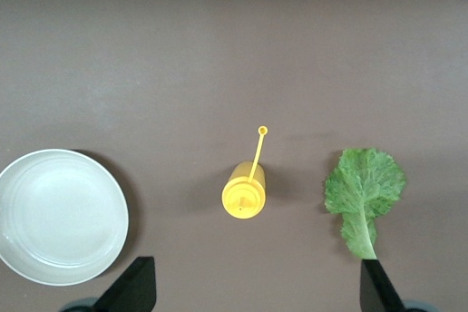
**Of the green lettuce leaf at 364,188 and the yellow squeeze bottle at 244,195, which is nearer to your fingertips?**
the yellow squeeze bottle

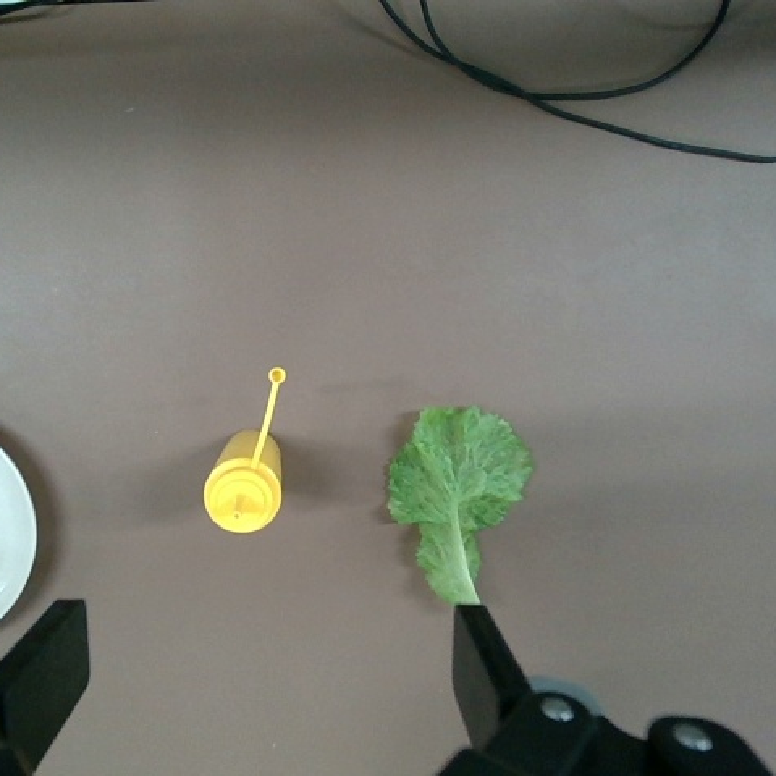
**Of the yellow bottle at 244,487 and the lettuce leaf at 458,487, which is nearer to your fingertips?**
the yellow bottle

